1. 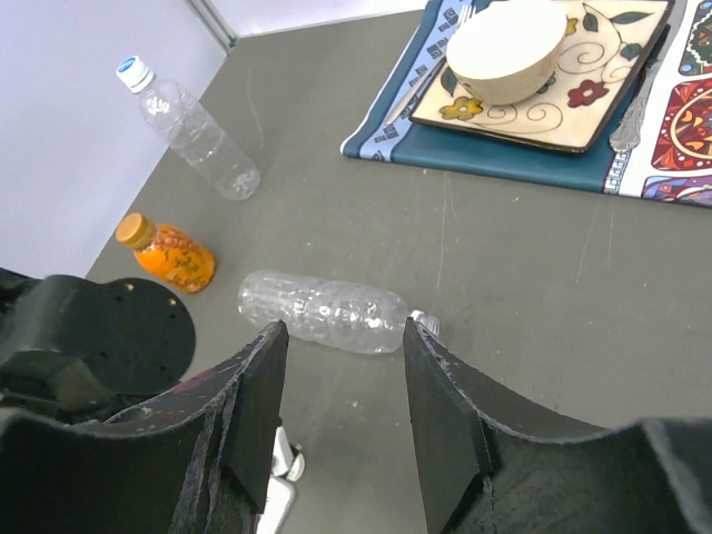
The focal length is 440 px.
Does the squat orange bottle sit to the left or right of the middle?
left

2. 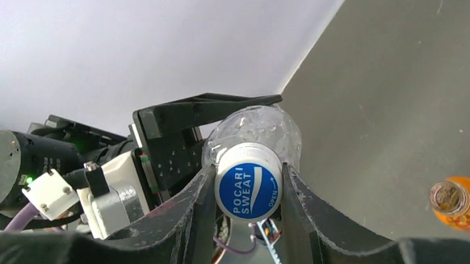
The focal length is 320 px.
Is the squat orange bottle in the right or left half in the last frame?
right

